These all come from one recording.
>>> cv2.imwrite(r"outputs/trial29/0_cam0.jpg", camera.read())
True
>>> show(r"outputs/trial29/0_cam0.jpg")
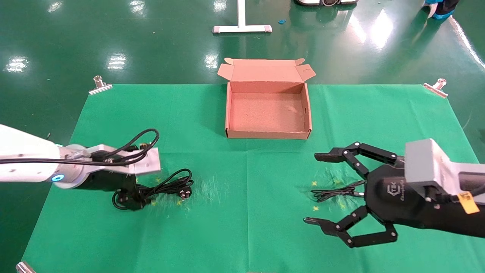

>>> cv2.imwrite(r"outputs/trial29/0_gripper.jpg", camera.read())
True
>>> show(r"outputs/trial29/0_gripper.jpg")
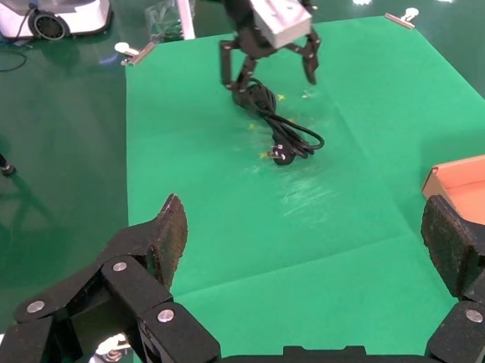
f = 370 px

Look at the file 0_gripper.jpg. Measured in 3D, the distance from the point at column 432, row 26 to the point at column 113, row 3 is 203 centimeters.
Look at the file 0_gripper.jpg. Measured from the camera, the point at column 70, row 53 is 215 centimeters away.
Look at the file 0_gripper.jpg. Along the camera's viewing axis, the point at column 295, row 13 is 41 centimeters out.
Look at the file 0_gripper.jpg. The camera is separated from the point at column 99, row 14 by 219 centimeters.
